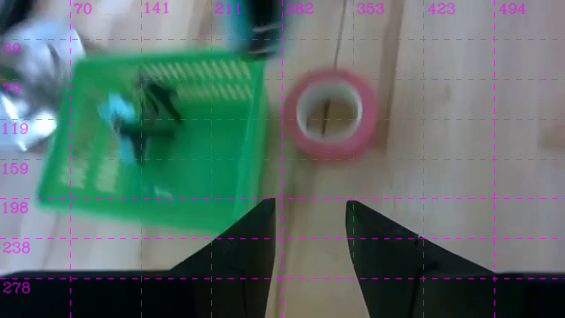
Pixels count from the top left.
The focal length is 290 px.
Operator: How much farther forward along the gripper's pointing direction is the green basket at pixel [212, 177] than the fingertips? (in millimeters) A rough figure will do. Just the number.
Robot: 108
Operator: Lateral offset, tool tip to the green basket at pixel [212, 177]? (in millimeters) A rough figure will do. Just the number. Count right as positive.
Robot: -67
